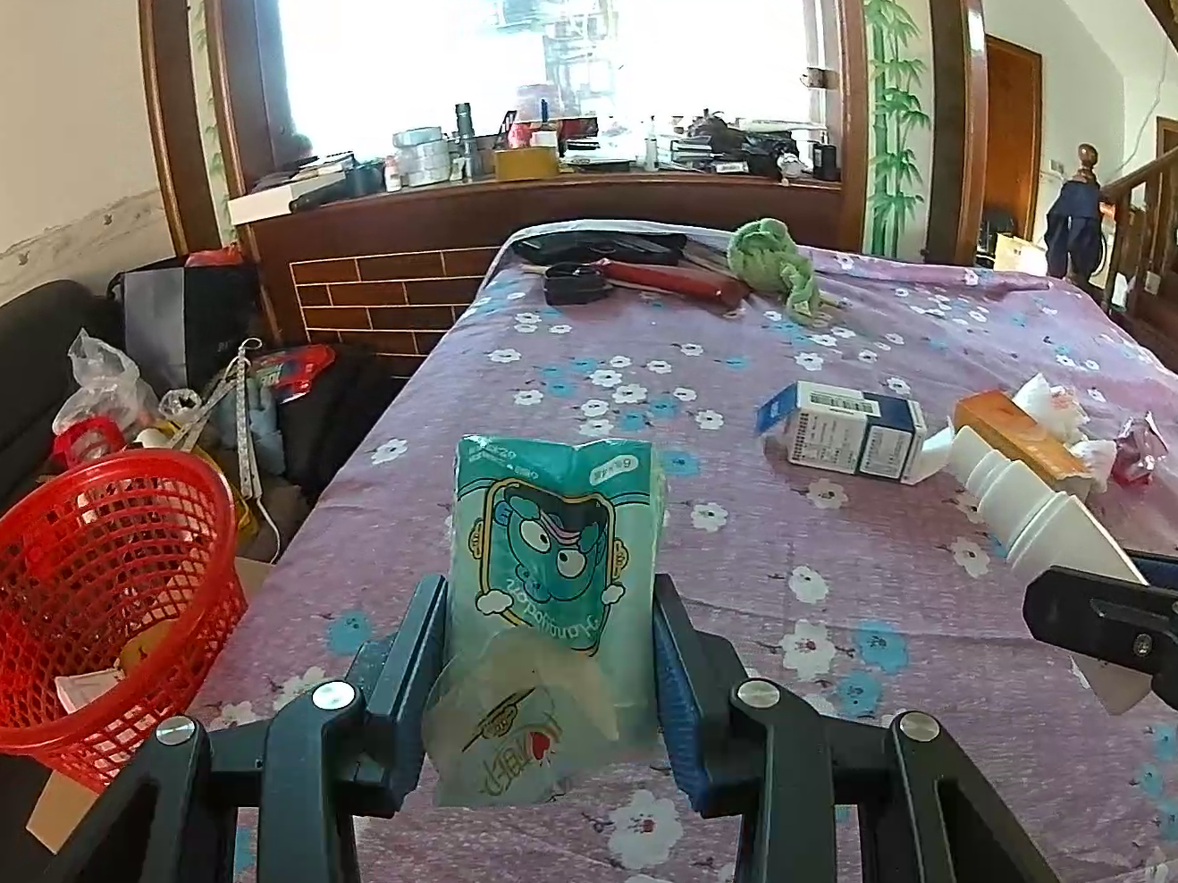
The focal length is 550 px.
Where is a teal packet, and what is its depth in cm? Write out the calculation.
Position in the image: (551, 528)
Edge pixels: (450, 606), (651, 613)
Size in pixels = sqrt((651 - 450)^2 + (613 - 606)^2) = 201 px
Real size: about 4.1 cm
Depth = focal length * real size / size in pixels = 550 * 4.1 / 201 = 11.2 cm
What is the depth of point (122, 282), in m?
0.827
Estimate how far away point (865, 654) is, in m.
0.176
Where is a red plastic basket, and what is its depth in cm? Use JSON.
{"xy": [125, 544], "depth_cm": 28.3}
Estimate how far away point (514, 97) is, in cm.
90.6
